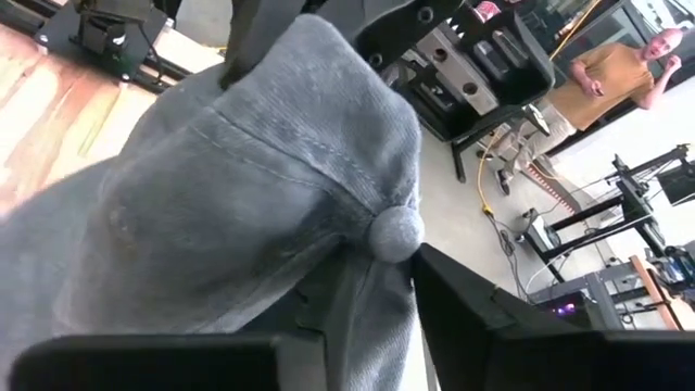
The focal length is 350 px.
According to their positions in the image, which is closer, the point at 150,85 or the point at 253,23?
the point at 253,23

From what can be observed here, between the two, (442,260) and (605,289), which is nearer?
(442,260)

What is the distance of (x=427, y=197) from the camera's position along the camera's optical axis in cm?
266.3

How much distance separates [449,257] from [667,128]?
5.02 metres

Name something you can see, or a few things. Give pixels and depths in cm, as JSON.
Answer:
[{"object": "top button", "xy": [393, 230], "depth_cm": 8.7}]

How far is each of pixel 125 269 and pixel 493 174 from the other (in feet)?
12.75

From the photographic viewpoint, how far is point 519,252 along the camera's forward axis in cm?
313.5

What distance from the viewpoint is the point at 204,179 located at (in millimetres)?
82

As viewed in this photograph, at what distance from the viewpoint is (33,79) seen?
19.39 inches

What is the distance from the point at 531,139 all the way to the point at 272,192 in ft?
11.64

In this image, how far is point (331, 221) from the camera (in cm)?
9.1

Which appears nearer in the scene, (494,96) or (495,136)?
(494,96)

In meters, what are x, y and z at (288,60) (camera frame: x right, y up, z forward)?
(-0.015, 0.031, 0.080)

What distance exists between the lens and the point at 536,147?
3138mm

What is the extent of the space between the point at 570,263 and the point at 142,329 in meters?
3.88

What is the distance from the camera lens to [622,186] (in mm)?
2715

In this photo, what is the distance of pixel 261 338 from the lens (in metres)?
0.04

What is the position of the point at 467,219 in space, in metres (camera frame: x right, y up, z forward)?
(0.925, -0.195, 2.866)
